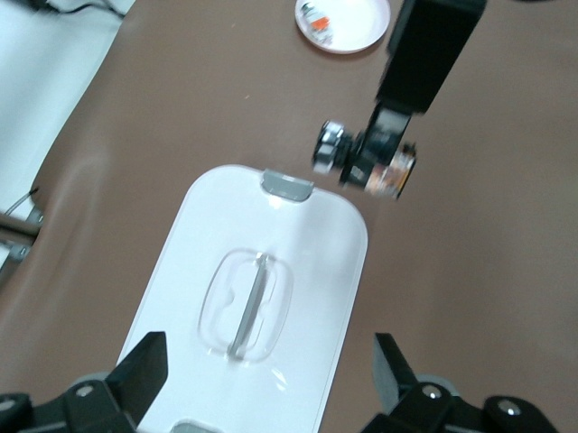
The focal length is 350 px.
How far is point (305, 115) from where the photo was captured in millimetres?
641

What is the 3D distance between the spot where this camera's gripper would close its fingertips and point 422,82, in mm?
196

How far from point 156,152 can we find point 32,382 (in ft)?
1.33

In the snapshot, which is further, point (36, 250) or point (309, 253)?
point (36, 250)

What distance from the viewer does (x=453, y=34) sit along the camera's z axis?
206 mm

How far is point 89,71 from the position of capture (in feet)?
2.17

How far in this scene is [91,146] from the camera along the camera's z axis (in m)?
0.62

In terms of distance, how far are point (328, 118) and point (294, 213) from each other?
277 millimetres

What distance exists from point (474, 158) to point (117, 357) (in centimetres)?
68.1

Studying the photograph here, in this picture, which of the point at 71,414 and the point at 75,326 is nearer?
the point at 71,414

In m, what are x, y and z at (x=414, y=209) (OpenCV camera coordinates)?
(0.209, -0.018, 0.597)

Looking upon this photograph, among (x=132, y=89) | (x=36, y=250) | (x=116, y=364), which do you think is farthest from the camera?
(x=132, y=89)

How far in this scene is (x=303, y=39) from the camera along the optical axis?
2.248 feet

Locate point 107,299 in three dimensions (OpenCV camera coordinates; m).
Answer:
(-0.293, 0.125, 0.552)

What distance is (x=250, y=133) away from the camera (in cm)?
63.0

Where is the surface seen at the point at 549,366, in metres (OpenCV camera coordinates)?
(0.399, 0.227, 0.537)

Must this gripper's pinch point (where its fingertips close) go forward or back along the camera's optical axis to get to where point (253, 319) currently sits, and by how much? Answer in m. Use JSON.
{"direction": "forward", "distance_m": 0.240}

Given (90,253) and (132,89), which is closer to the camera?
(90,253)

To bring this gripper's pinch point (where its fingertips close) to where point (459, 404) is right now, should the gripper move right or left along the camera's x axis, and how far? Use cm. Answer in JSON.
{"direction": "right", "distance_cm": 6.0}

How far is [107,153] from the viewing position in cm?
61.4

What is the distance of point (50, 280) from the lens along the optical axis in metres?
0.56

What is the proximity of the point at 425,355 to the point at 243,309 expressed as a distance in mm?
314

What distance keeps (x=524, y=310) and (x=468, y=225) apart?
15.9 centimetres

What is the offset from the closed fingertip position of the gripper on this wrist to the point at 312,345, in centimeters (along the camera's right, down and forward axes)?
(3.4, 8.0, 23.4)

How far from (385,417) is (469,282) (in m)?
0.55

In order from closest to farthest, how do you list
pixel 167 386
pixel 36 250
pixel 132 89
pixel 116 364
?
pixel 167 386 < pixel 116 364 < pixel 36 250 < pixel 132 89

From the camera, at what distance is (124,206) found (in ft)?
1.94
